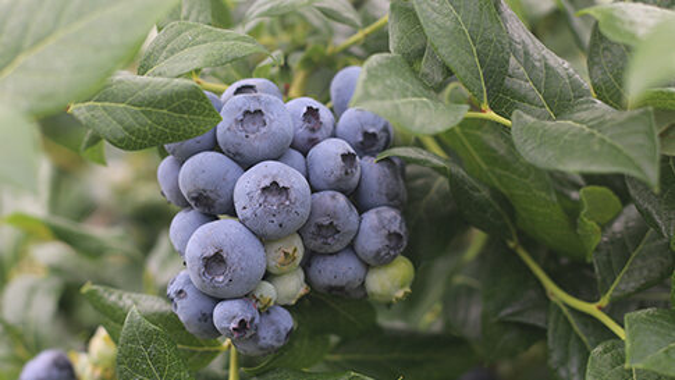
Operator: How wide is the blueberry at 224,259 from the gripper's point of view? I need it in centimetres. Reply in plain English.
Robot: Something like 1.7 cm.
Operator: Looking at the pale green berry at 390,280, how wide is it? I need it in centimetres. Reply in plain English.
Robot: Around 1.3 cm, I'd say.
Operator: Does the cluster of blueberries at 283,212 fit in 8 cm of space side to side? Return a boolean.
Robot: True
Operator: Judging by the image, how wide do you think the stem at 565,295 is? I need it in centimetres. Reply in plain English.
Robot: Approximately 0.3 cm.
